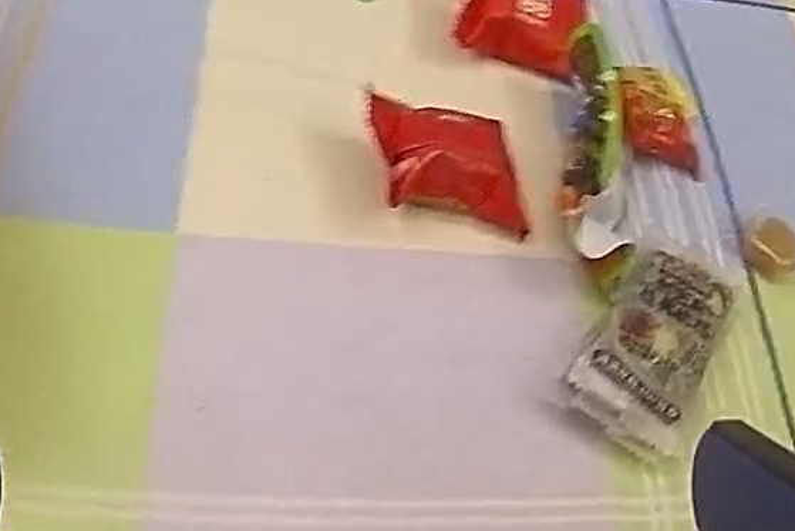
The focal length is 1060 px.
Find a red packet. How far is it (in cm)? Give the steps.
Position in the image: (448, 161)
Endpoints: (437, 211), (460, 110)
Size in the image = √((460 - 437)² + (211 - 110)²) = 104 px
Real size ≈ 3.9 cm
Distance from the camera = focal length · real size / size in the image = 1060 · 3.9 / 104 = 39.8 cm
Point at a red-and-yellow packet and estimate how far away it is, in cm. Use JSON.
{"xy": [662, 114], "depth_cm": 42.8}
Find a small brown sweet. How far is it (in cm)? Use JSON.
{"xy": [778, 246], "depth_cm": 39.6}
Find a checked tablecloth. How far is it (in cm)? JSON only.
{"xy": [349, 353], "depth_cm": 34.2}
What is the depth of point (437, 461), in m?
0.319
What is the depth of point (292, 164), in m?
0.395
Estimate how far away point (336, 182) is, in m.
0.393
